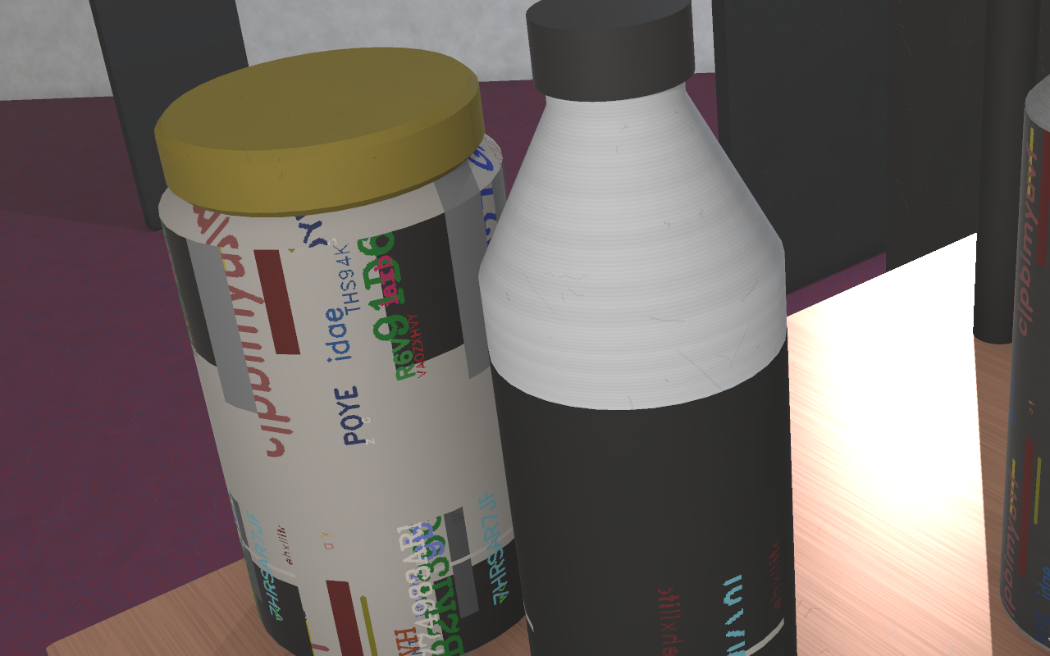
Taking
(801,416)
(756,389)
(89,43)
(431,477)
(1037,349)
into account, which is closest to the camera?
(756,389)

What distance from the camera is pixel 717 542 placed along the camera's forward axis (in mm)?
279

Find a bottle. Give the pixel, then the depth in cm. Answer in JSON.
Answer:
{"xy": [639, 356], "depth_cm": 25.7}

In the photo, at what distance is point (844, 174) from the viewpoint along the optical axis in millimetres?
2547

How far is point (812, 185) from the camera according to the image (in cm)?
251.2

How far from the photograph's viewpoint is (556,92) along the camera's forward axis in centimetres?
25.5

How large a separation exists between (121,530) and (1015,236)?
1880mm

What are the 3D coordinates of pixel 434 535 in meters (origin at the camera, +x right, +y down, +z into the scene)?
(-0.021, 0.048, 0.332)

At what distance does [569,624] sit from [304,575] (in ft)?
0.249

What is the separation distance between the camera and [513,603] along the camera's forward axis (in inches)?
13.97

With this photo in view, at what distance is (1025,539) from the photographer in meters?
0.326

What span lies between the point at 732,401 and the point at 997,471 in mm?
168

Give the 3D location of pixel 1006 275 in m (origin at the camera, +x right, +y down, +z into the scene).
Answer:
(0.153, -0.017, 0.454)

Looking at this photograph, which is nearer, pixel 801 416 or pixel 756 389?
pixel 756 389

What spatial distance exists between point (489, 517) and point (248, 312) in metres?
0.078

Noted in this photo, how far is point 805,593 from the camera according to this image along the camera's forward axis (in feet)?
1.198

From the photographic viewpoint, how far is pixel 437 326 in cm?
31.2
